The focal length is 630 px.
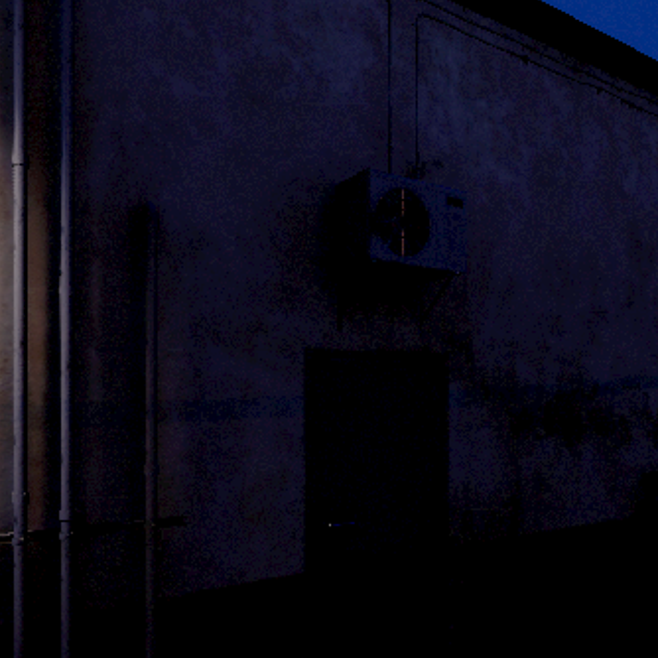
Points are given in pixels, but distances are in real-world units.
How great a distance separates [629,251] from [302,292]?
11.3 ft

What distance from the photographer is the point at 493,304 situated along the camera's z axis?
15.8ft

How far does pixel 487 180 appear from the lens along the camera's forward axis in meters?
4.90

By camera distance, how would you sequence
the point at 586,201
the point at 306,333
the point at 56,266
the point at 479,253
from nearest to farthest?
1. the point at 56,266
2. the point at 306,333
3. the point at 479,253
4. the point at 586,201

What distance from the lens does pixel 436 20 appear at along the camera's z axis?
15.7 ft

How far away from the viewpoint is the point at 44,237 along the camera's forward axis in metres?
3.35

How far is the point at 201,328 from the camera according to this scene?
12.1ft

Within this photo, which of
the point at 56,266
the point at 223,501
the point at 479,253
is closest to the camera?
the point at 56,266

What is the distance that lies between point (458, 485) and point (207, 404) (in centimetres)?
198

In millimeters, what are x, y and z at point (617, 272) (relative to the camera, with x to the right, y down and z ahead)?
(2636, -498, 5618)

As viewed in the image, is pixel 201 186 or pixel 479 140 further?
pixel 479 140

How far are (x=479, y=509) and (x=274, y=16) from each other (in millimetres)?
3586

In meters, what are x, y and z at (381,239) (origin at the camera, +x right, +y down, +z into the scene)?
(0.33, -0.52, 3.85)

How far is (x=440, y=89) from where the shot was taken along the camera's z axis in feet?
15.6

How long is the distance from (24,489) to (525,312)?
3.69 metres

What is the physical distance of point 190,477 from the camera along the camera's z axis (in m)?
3.56

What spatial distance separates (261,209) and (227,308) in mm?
644

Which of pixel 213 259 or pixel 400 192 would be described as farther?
pixel 400 192

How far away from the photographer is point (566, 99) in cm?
544

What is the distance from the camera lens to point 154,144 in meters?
3.68

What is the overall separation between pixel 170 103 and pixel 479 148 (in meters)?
2.32

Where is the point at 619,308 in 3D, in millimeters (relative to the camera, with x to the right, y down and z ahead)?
(2659, -179, 5594)
